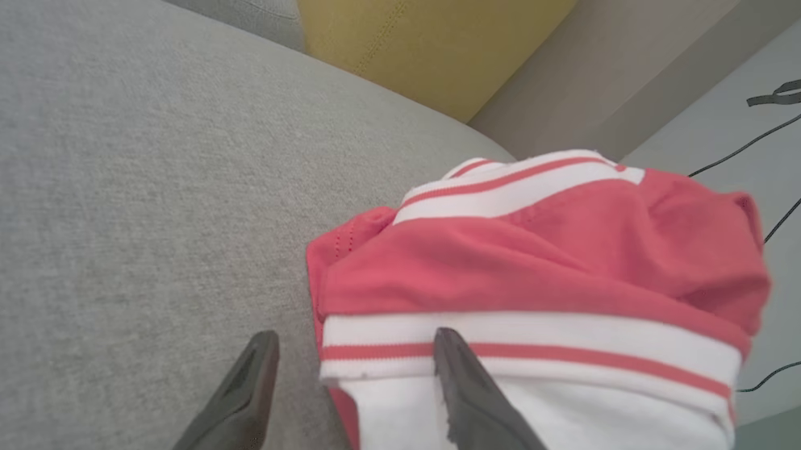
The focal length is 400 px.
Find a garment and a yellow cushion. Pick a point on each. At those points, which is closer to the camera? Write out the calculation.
Garment: pixel (577, 256), depth ~ 11.6 cm
Yellow cushion: pixel (440, 49), depth ~ 50.5 cm
Comparison: 11.6 < 50.5
Closer: garment
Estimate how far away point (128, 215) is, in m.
0.135
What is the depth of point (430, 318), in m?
0.114
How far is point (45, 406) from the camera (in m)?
0.092
